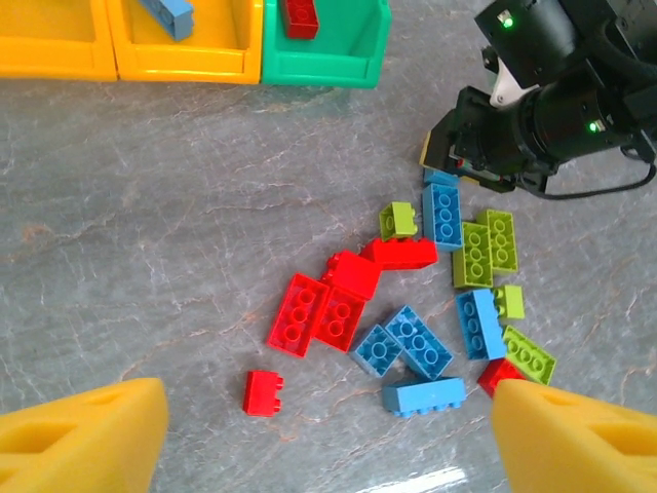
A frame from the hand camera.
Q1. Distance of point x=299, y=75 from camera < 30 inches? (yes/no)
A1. Yes

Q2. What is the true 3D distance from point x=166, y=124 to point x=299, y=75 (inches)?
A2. About 5.2 inches

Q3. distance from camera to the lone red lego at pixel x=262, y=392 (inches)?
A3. About 11.7 inches

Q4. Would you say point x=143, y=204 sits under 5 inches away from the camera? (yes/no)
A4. No

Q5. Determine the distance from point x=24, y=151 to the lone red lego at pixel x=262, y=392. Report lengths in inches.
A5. About 10.8 inches

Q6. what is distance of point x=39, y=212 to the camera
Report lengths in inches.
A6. About 12.5 inches

